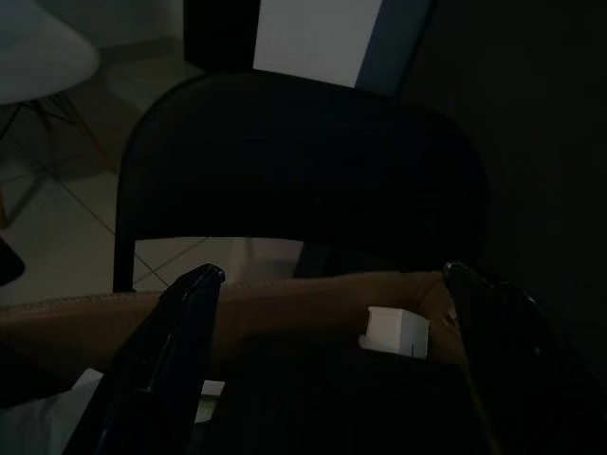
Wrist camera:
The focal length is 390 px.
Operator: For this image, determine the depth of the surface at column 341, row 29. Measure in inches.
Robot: Around 15.8 inches.
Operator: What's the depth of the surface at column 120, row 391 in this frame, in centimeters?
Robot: Maybe 6.5 centimeters.
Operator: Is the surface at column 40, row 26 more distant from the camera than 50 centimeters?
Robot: Yes.
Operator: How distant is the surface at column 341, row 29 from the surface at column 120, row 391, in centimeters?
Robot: Best guess: 41.3 centimeters.
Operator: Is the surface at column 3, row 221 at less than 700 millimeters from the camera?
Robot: No.
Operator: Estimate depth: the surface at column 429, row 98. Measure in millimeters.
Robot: The camera is 508 millimeters from the surface at column 429, row 98.
